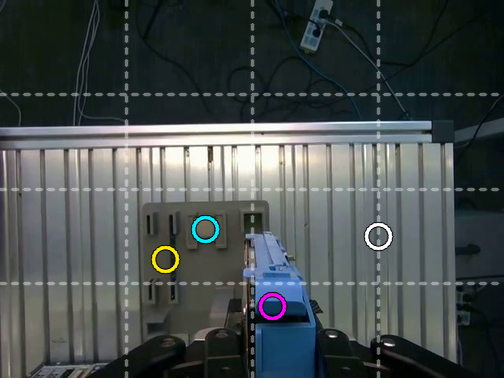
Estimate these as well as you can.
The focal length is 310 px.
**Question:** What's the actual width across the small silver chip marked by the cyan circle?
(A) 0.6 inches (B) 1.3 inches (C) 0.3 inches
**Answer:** (B) 1.3 inches

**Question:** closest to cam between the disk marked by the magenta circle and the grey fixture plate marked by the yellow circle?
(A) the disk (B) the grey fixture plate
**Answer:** (A) the disk

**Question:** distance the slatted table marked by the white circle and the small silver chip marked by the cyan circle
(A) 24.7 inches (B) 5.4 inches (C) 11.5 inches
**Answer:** (C) 11.5 inches

